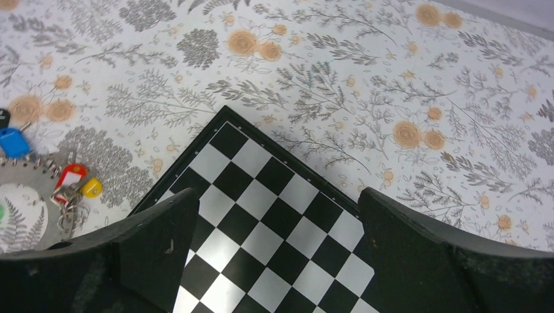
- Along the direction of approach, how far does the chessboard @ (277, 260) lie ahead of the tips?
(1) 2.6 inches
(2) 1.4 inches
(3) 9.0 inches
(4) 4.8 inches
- 2
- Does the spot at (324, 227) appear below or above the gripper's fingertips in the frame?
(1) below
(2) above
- 1
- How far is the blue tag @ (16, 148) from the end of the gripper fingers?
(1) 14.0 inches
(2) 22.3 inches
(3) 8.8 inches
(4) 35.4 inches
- 1
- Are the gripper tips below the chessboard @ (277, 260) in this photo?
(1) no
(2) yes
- 1
